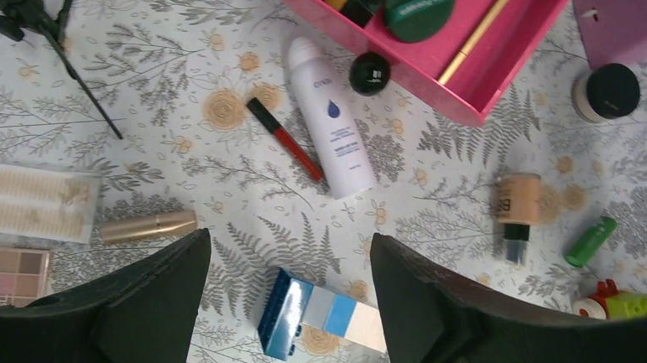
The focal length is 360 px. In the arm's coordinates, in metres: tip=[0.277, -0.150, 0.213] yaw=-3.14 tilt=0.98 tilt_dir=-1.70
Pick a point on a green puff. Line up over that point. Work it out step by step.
Green puff: pixel (418, 11)
Where the gripper would land: (251, 237)
Gap right in the picture ≈ 0.107 m
Gap up in the picture ≈ 0.162 m
Picture right, in the arm's axes = (cos(yaw), sin(yaw)) = (cos(-3.14), sin(-3.14)) = (-1.000, -0.002)
Picture up, in the arm's axes = (-sin(yaw), cos(yaw)) = (0.002, -1.000)
Move = gap right × picture right + gap up × picture up = 0.107 × (-1.000, -0.002) + 0.162 × (0.002, -1.000) = (-0.107, -0.162) m
Target = tip + move = (0.277, -0.150) + (-0.107, -0.162) = (0.170, -0.312) m
Distance to move = √((-0.107)² + (-0.162)²) = 0.194 m
Lined up already (within 0.02 m)? 0.194 ≥ 0.02, so no
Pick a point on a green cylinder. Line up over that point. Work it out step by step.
Green cylinder: pixel (581, 252)
Where the gripper would land: (251, 237)
Gap right in the picture ≈ 0.360 m
Gap up in the picture ≈ -0.018 m
Picture right, in the arm's axes = (cos(yaw), sin(yaw)) = (cos(-3.14), sin(-3.14)) = (-1.000, -0.002)
Picture up, in the arm's axes = (-sin(yaw), cos(yaw)) = (0.002, -1.000)
Move = gap right × picture right + gap up × picture up = 0.360 × (-1.000, -0.002) + (-0.018) × (0.002, -1.000) = (-0.360, 0.017) m
Target = tip + move = (0.277, -0.150) + (-0.360, 0.017) = (-0.083, -0.133) m
Distance to move = √((-0.360)² + 0.017²) = 0.360 m
Lined up already (within 0.02 m)? 0.360 ≥ 0.02, so no
